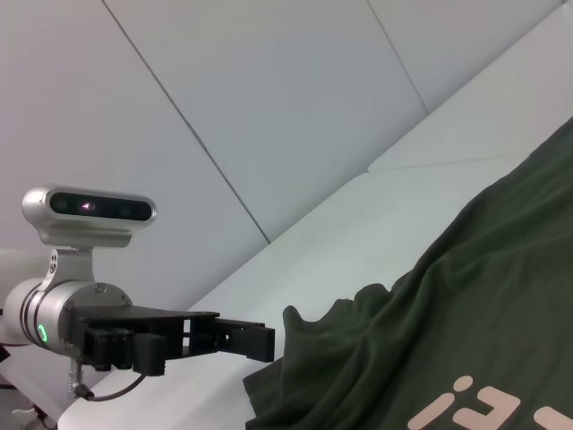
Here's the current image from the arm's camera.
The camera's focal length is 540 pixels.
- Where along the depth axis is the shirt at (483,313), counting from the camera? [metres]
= 0.368
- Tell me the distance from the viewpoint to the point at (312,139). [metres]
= 0.917
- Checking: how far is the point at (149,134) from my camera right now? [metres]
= 0.817
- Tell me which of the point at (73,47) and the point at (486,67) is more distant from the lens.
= point at (486,67)
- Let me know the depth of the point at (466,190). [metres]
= 0.608
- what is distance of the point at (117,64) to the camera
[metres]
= 0.792
